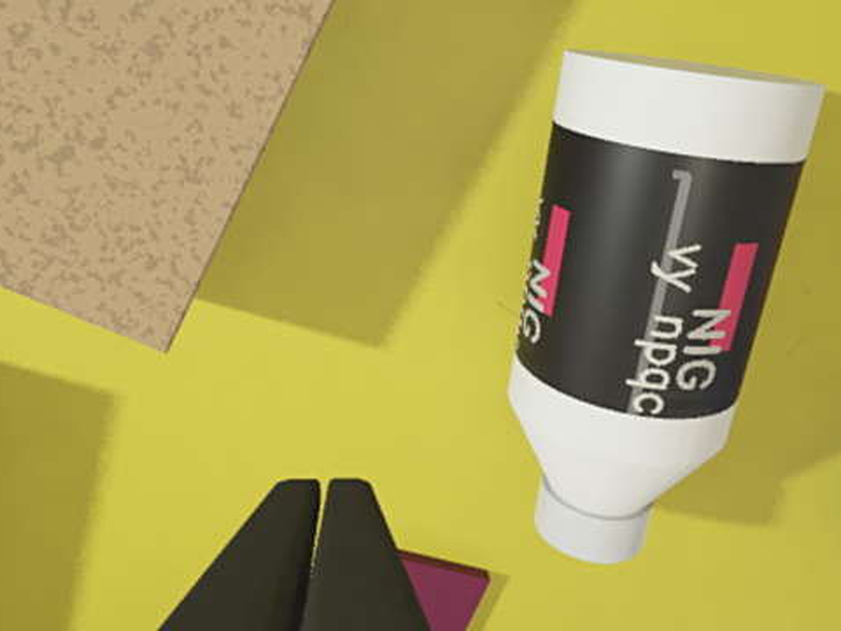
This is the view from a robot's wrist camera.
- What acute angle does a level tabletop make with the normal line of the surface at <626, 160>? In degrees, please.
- About 48 deg
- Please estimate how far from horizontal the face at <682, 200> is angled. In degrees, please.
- About 17 deg
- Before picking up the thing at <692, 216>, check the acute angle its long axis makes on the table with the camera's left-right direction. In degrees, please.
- About 84 deg
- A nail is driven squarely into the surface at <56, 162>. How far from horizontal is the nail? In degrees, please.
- About 90 deg
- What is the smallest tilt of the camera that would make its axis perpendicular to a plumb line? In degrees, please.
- About 67 deg
